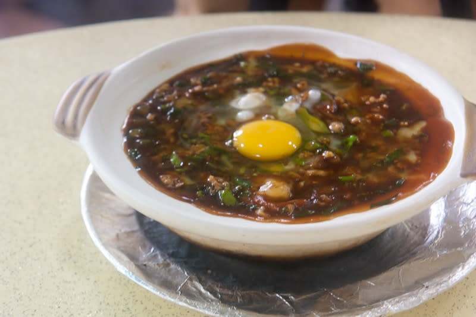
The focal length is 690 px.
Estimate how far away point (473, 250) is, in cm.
33.9
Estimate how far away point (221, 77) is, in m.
0.441
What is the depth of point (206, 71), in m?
0.448
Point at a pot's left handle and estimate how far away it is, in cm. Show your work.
Position in the image: (78, 104)
Edge pixels: (60, 133), (106, 71)
Apparent span = √((106 − 60)² + (133 − 71)²) = 77 px
Physical span ≈ 4.1 cm
Depth = focal length × physical span / apparent span = 690 × 4.1 / 77 = 36.7 cm
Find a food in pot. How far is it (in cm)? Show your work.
Position in the image: (290, 134)
Edge pixels: (125, 137), (451, 134)
Apparent span = √((451 − 125)² + (137 − 134)²) = 326 px
Physical span ≈ 18.0 cm
Depth = focal length × physical span / apparent span = 690 × 18.0 / 326 = 38.1 cm
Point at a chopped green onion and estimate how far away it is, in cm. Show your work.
Position in the image: (312, 121)
Edge pixels: (296, 110), (329, 132)
Apparent span = √((329 − 296)² + (132 − 110)²) = 40 px
Physical span ≈ 2.3 cm
Depth = focal length × physical span / apparent span = 690 × 2.3 / 40 = 39.7 cm
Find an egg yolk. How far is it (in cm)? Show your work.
Position in the image: (266, 140)
Edge pixels: (233, 140), (300, 139)
Apparent span = √((300 − 233)² + (140 − 139)²) = 67 px
Physical span ≈ 3.7 cm
Depth = focal length × physical span / apparent span = 690 × 3.7 / 67 = 38.1 cm
